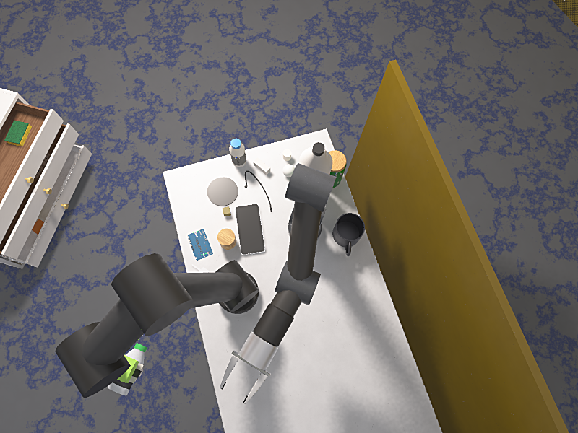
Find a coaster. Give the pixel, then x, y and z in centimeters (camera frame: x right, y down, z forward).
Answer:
(222, 191), at (-20.6, -7.8, 130.6)

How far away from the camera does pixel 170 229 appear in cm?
218.0

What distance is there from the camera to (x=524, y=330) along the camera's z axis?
206.5cm

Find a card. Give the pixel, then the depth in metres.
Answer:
[199,245], 1.254 metres

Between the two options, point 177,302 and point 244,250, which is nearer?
point 177,302

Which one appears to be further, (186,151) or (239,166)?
(186,151)

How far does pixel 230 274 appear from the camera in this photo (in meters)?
1.014

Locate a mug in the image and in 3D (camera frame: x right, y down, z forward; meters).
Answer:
(348,231), at (0.182, 0.045, 1.276)

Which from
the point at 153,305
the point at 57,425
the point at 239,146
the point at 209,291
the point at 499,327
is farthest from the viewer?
the point at 57,425

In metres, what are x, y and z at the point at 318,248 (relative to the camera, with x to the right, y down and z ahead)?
(0.090, 0.097, 1.261)

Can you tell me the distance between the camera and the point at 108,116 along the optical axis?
237.6 cm

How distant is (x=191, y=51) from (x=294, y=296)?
2.087 meters

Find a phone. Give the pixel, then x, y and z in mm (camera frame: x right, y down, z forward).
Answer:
(250, 229), at (-117, 40, 1265)

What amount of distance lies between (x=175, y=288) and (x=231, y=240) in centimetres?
53.9

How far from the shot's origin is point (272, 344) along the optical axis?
889mm

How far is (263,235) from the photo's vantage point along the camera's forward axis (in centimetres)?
126.2

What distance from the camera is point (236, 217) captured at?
1276 mm

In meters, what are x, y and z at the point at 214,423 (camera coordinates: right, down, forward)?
(-0.336, 0.943, 1.900)

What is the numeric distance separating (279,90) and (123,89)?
0.911 meters

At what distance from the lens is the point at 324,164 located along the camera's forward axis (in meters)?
1.059

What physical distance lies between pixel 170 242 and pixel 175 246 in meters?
0.036
